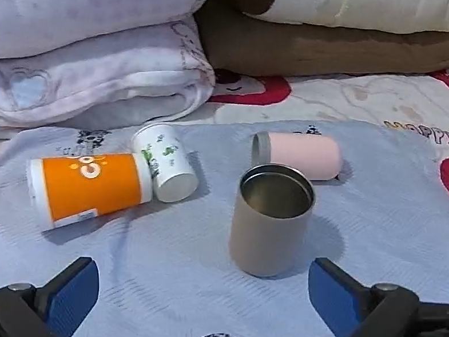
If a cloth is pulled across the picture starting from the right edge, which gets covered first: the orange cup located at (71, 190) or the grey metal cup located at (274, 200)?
the grey metal cup

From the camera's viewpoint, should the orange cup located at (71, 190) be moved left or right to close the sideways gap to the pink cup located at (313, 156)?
right

